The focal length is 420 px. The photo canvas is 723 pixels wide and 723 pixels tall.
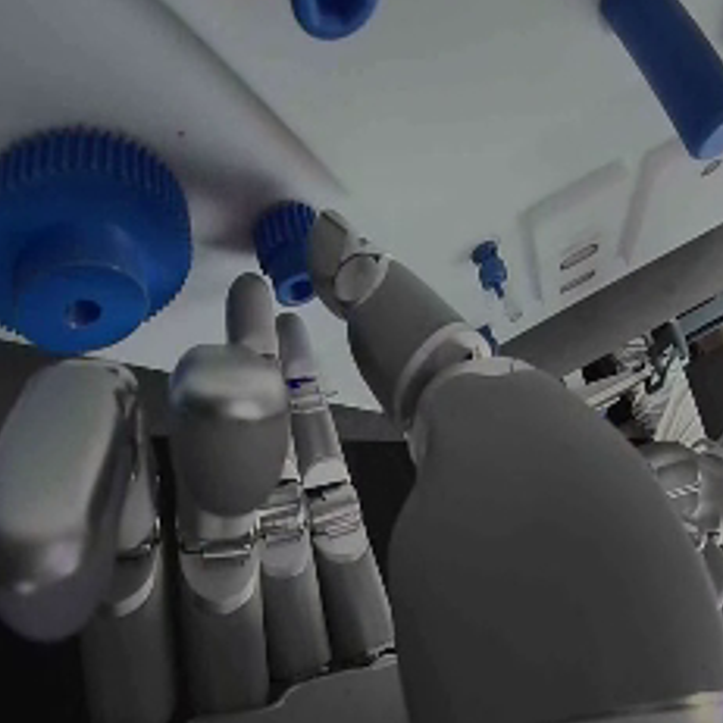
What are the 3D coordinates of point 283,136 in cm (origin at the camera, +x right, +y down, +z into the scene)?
(-2.1, -4.7, 10.6)

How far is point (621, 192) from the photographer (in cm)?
17.0

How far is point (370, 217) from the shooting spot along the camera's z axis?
0.144 meters

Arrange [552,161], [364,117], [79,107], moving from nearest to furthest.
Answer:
[79,107] → [364,117] → [552,161]

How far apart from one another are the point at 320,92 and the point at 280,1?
0.024 meters

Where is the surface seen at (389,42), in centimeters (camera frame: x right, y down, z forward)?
(0.5, -5.8, 8.6)

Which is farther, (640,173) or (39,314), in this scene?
(640,173)

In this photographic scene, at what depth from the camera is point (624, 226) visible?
0.202m

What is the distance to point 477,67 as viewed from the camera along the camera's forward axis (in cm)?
9.7

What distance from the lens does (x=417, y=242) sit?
0.542 feet

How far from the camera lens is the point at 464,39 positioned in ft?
0.291

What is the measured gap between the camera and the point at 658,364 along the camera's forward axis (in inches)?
50.94

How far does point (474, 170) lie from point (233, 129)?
0.258 feet

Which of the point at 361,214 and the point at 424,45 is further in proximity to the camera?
the point at 361,214

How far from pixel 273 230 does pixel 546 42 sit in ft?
0.282

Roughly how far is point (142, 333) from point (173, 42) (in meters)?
0.097

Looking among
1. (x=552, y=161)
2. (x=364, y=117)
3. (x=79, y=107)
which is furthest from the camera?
(x=552, y=161)

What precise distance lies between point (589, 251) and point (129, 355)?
233mm

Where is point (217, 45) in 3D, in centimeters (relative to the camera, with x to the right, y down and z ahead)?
(-3.0, -5.1, 7.6)

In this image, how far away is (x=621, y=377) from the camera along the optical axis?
1405 mm

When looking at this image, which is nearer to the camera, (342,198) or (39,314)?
(39,314)

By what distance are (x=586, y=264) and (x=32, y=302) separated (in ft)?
0.845

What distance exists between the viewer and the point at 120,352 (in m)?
0.152
